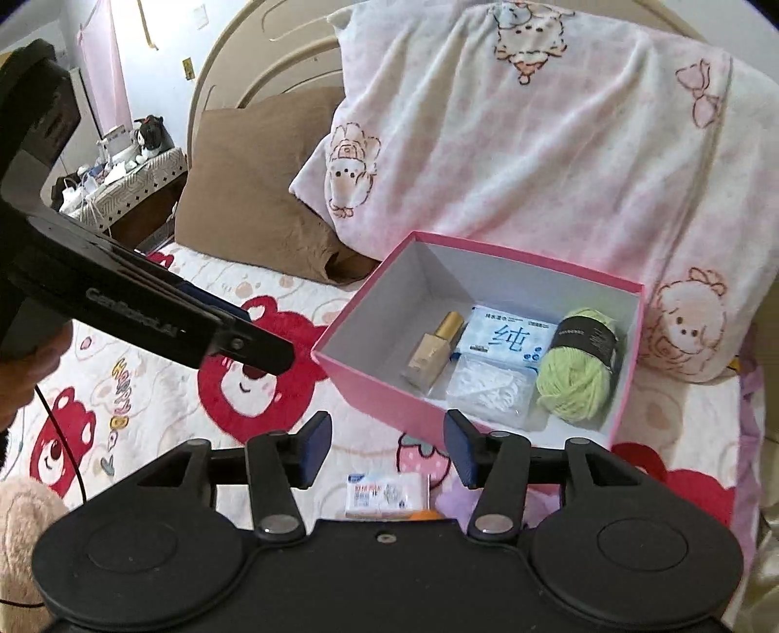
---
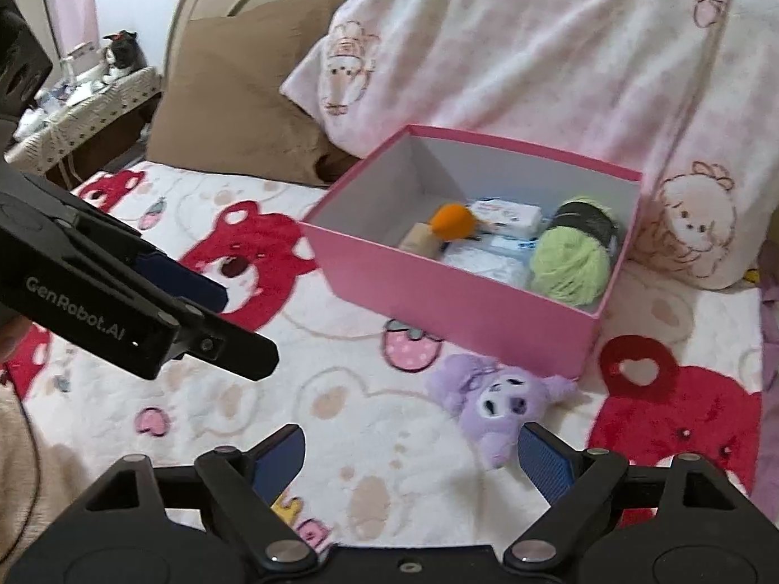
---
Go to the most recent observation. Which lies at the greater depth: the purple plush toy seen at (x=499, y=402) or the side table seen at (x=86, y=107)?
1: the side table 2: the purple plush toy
1
